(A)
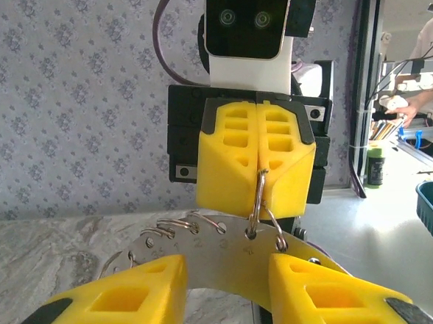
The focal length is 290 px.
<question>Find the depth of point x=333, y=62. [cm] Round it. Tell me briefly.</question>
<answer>Roughly 65 centimetres from the viewpoint.</answer>
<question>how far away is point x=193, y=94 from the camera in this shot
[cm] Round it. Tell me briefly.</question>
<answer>Depth: 17 centimetres.</answer>
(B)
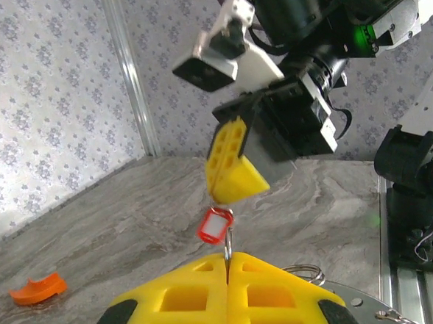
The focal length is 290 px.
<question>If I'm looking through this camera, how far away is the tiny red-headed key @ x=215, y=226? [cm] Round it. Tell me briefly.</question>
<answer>Close to 21 centimetres.</answer>
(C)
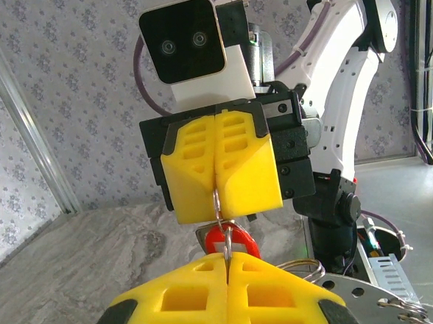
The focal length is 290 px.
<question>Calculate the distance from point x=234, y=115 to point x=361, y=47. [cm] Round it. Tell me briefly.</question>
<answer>Roughly 35 centimetres in a straight line.</answer>
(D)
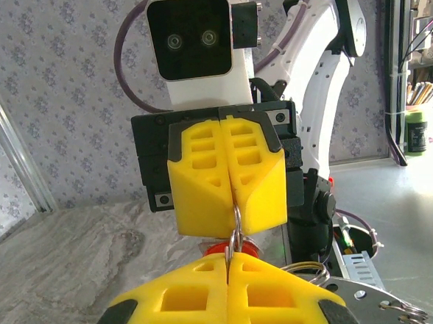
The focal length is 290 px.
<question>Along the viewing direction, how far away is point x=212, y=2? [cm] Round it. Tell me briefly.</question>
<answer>Somewhere near 14 centimetres.</answer>
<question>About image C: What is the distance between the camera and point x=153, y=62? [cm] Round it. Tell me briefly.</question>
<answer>Around 17 centimetres.</answer>
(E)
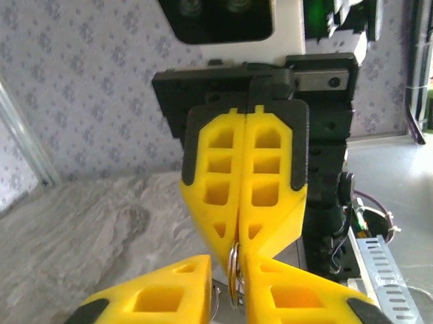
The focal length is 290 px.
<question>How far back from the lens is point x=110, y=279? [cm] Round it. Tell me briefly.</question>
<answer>Looks like 48 centimetres.</answer>
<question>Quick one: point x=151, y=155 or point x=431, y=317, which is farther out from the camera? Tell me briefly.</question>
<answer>Farther: point x=151, y=155</answer>
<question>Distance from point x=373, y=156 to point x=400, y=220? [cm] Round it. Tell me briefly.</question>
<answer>approx 21 centimetres</answer>
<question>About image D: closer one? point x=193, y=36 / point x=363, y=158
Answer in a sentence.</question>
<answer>I'd say point x=193, y=36.</answer>
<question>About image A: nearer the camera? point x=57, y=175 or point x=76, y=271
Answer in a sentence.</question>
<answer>The closer one is point x=76, y=271.</answer>
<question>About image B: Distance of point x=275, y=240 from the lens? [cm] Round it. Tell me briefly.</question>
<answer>47 centimetres.</answer>
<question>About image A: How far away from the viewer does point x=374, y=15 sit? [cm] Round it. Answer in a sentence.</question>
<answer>The camera is 58 centimetres from point x=374, y=15.</answer>
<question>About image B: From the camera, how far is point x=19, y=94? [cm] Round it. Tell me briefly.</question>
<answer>Close to 68 centimetres.</answer>
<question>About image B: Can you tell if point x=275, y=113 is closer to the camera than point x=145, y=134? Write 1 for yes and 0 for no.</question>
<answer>1</answer>
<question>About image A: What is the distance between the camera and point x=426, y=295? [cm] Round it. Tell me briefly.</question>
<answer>Roughly 43 centimetres from the viewpoint.</answer>
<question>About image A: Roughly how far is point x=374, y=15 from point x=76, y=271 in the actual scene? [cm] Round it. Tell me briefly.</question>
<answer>Somewhere around 78 centimetres.</answer>
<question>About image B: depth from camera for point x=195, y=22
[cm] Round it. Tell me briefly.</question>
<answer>Looks like 81 centimetres.</answer>
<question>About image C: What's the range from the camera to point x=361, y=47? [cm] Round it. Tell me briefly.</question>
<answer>40 centimetres.</answer>
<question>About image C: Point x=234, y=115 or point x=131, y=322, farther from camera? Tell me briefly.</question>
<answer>Point x=234, y=115, I'd say.</answer>
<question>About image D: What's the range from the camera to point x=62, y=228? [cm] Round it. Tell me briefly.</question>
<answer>Somewhere near 74 centimetres.</answer>
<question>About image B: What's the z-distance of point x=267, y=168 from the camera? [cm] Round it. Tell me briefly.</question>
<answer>Maybe 22 centimetres.</answer>
